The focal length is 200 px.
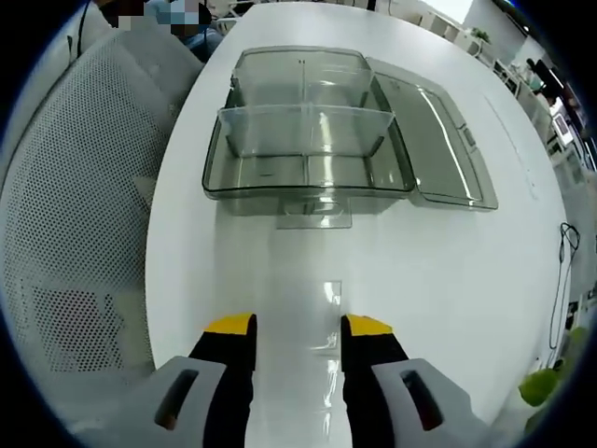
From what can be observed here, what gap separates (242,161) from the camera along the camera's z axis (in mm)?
145

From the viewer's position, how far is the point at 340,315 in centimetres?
12.0

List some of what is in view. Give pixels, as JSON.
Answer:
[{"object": "short clear divider", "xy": [330, 291]}]

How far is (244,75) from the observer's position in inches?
4.56

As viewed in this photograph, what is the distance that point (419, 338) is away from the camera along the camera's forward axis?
0.376 feet

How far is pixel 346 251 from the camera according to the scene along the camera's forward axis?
13.1cm

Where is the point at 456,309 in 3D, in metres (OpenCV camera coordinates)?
(0.136, 0.070, 0.119)

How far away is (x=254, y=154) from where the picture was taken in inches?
5.76

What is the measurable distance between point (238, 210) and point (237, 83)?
101 millimetres

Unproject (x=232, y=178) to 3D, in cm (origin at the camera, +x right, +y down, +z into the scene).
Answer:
(-4.9, -3.6, 13.6)

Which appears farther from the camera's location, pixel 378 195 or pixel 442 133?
pixel 442 133

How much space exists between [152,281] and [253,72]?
0.214m

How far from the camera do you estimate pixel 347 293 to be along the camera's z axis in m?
0.124

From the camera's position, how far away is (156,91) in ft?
0.483

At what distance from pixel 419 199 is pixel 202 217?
147 millimetres

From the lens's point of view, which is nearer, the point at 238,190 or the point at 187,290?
the point at 238,190

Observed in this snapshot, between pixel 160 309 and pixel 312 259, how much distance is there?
0.125 m

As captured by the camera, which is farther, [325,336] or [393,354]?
[325,336]
